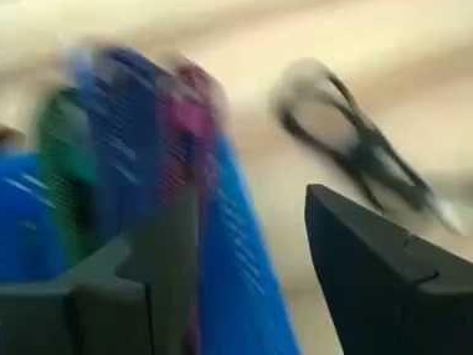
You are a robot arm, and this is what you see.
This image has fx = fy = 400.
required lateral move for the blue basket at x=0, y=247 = left
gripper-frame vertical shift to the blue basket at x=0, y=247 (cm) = 5 down
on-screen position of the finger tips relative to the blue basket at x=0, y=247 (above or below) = above
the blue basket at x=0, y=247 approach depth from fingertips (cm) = 6
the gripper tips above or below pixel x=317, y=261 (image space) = above
